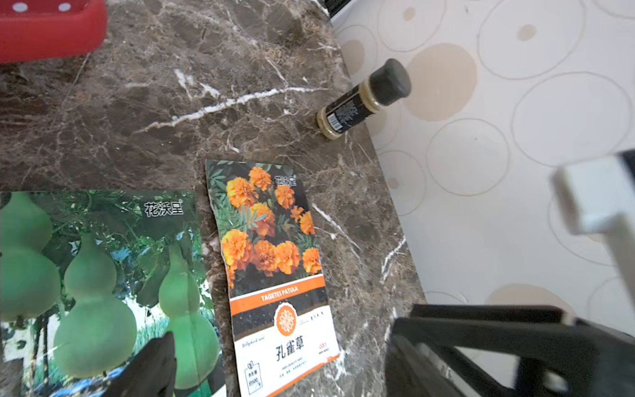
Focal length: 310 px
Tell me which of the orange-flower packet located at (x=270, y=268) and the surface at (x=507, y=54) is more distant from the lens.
the surface at (x=507, y=54)
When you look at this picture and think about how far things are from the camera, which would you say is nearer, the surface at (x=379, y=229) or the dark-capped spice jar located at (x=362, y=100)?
the dark-capped spice jar located at (x=362, y=100)
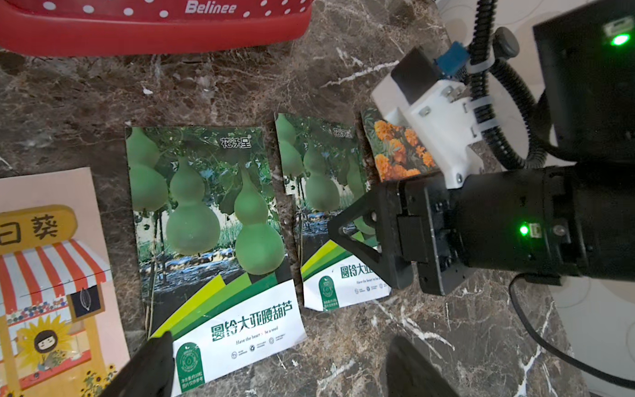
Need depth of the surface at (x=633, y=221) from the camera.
15.3 cm
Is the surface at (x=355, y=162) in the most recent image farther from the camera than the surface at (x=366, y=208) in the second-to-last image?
no
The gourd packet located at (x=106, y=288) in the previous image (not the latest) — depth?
16.4 cm
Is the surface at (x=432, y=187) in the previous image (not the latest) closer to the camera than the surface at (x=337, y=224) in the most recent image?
no
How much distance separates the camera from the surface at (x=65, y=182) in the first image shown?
16.5 cm
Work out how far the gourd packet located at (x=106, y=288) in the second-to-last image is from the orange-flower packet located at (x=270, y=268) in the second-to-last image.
12.8 cm
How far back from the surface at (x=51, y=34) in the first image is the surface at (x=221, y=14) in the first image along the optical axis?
15.5 cm
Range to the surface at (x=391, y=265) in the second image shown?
21.3 cm
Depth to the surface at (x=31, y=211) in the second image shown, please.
16.4 cm
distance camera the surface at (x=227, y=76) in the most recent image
27.6 cm
